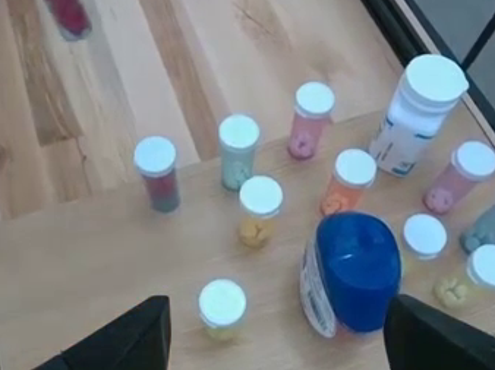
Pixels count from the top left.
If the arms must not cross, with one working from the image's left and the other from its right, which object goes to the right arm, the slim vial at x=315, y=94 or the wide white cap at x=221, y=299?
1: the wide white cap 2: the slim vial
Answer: 2
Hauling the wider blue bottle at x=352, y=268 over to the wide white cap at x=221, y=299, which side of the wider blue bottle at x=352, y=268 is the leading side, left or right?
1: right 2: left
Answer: 2
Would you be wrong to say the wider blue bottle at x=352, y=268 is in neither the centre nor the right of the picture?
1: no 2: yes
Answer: 2
